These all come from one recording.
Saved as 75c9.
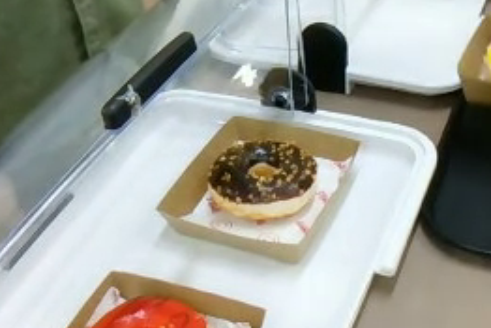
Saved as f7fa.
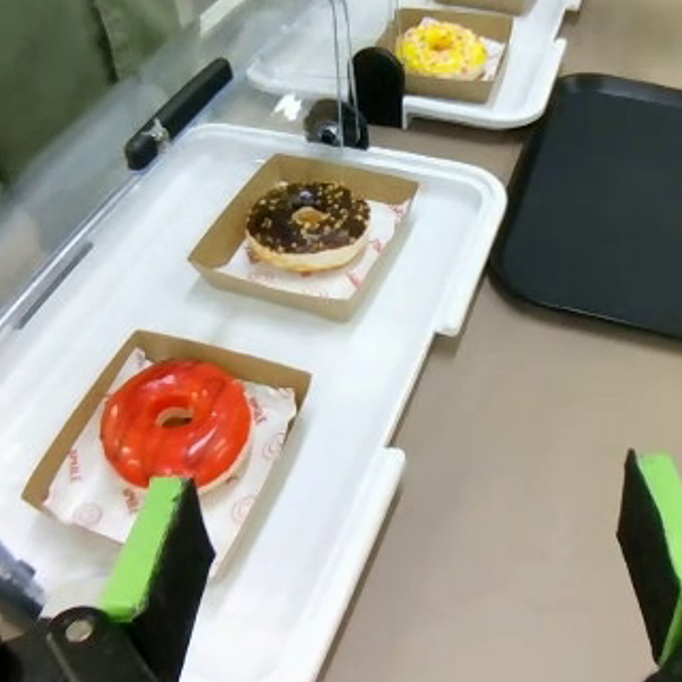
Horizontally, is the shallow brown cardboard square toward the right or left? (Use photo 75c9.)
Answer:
right
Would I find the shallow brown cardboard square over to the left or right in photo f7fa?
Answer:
left
